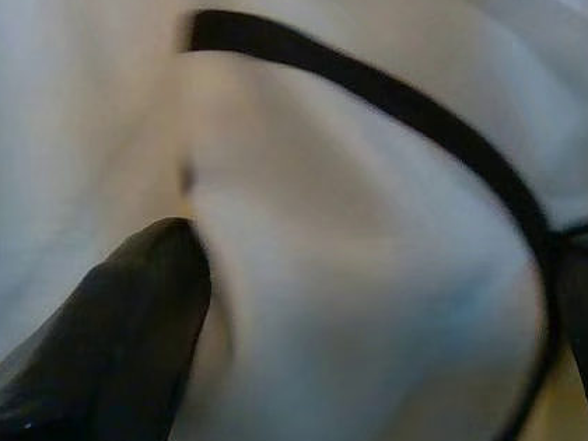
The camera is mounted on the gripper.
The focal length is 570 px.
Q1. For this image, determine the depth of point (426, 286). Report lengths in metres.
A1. About 0.087 m.

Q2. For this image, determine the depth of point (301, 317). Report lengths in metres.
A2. About 0.087 m.

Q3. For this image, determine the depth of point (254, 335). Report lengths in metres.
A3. About 0.089 m.

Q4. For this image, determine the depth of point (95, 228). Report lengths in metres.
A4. About 0.101 m.

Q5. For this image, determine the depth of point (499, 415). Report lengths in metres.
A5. About 0.098 m.

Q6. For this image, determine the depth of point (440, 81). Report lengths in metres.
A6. About 0.089 m.

